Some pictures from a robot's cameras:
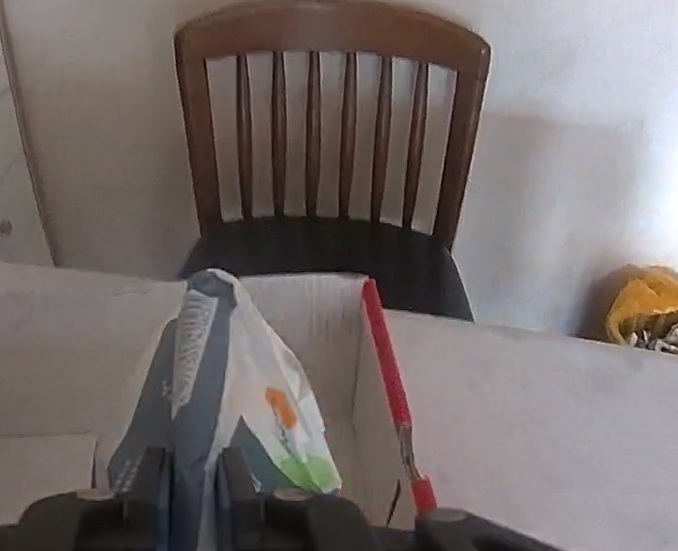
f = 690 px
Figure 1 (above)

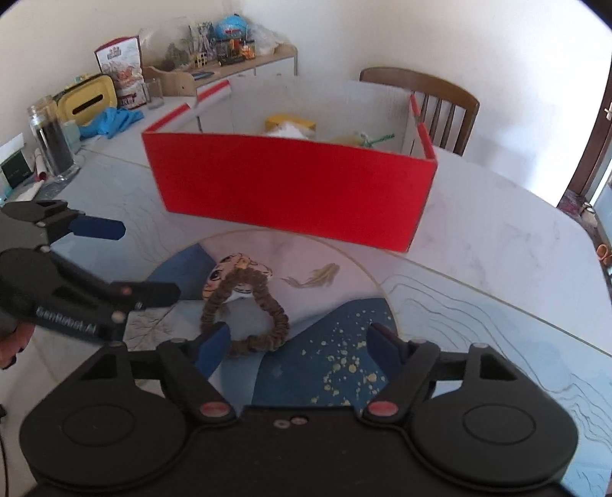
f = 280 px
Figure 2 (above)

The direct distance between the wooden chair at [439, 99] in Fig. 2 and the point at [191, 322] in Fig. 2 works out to 108 cm.
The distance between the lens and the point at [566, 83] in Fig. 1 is 107 cm.
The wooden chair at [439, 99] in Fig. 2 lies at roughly 84 cm from the camera.
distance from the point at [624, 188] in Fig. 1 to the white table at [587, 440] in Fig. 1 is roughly 88 cm
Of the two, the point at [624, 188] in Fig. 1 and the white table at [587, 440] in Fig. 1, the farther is the point at [624, 188] in Fig. 1.
